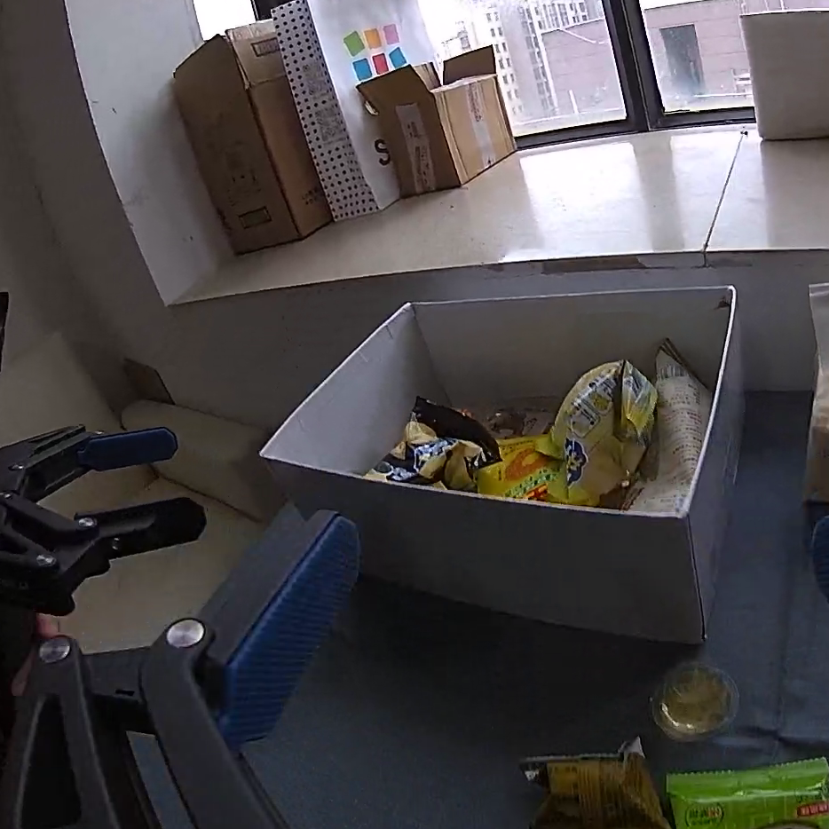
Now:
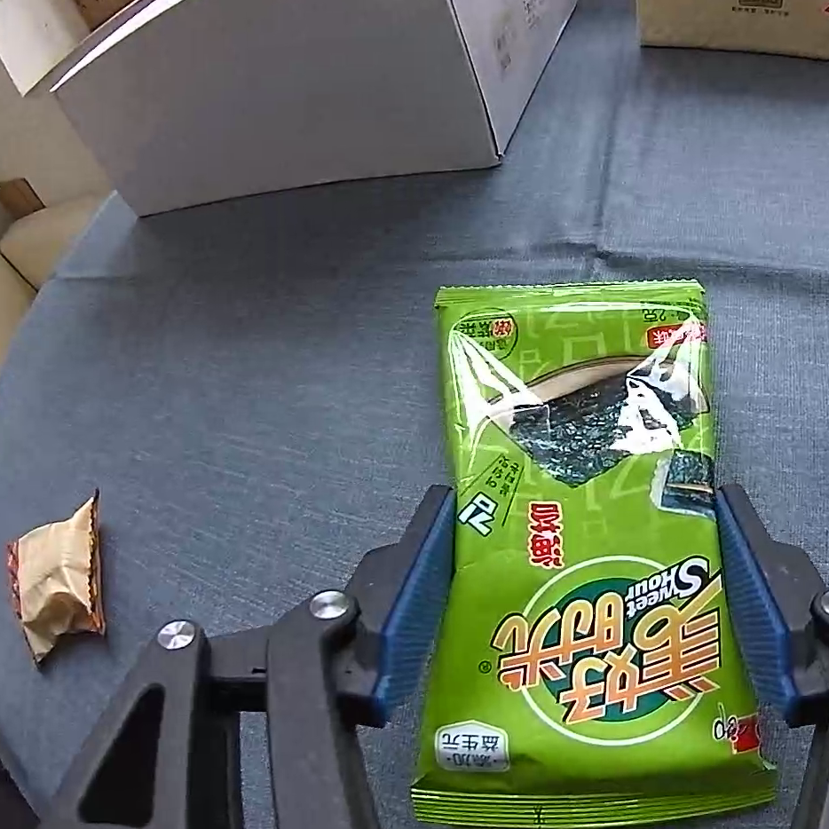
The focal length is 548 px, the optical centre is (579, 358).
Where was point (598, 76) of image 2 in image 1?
[773, 542]
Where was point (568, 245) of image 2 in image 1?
[756, 729]
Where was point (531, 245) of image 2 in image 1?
[728, 724]
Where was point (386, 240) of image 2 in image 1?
[618, 700]
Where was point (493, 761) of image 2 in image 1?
out of view
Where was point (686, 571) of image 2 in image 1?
out of view
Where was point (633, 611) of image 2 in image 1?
out of view
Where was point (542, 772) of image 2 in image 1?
out of view
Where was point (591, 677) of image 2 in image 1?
out of view
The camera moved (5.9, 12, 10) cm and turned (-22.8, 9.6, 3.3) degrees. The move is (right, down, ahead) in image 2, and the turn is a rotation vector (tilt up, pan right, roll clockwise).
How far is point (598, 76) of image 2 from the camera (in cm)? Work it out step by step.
Match in image 1: (773, 542)
Lens distortion: too large to triangulate
Depth by eye: about 25.5 cm
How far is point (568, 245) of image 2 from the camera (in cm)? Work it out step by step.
Match in image 1: (756, 729)
Lens distortion: too large to triangulate
Depth by eye: about 18.8 cm
